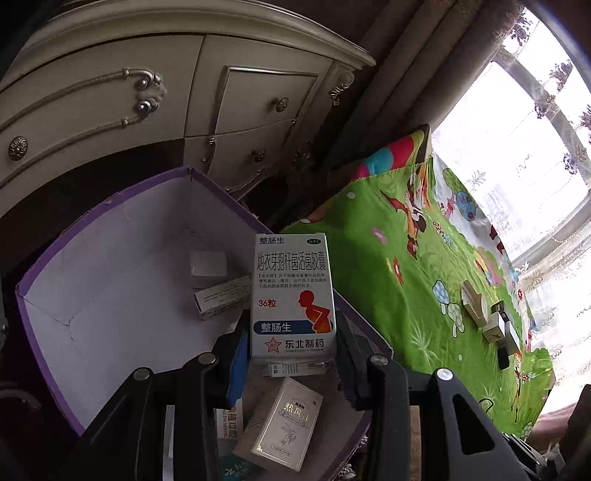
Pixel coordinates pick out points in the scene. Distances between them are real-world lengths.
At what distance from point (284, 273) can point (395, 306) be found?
163mm

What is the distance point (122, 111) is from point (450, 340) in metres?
0.506

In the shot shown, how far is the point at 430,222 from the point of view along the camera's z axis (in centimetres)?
40.1

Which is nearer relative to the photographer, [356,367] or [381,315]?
[356,367]

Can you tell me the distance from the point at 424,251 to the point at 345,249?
7.75 inches

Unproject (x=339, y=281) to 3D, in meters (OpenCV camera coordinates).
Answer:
(0.047, 0.025, 0.220)

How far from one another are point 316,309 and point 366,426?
5.60 inches

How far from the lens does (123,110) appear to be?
16.1 cm

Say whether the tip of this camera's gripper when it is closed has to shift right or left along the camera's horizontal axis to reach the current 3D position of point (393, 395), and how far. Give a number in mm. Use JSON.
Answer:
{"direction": "right", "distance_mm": 32}

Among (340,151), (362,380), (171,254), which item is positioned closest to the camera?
(362,380)

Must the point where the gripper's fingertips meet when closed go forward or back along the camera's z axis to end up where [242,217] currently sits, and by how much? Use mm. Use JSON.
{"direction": "forward", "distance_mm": 91}

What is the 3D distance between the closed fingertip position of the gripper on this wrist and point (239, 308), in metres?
0.160

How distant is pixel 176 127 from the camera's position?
232mm

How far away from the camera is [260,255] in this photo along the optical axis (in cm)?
11.9

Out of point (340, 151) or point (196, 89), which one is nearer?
point (196, 89)

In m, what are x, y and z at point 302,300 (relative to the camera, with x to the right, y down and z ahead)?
(0.005, 0.021, 0.108)

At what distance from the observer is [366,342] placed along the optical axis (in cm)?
9.3

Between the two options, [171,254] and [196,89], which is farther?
[171,254]

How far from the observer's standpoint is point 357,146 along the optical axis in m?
0.491

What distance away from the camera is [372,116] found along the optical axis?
16.67 inches

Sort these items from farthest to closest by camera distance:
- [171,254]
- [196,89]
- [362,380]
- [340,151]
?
[340,151]
[171,254]
[196,89]
[362,380]

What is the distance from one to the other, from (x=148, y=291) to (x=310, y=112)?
0.449 metres

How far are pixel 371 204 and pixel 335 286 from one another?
0.115 m

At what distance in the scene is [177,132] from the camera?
0.787ft

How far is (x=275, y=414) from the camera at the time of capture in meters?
0.175

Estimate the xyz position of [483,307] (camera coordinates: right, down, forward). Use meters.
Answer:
(0.352, 0.095, 0.299)

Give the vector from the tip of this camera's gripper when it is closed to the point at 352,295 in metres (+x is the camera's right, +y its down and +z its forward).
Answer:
(0.060, 0.004, 0.085)
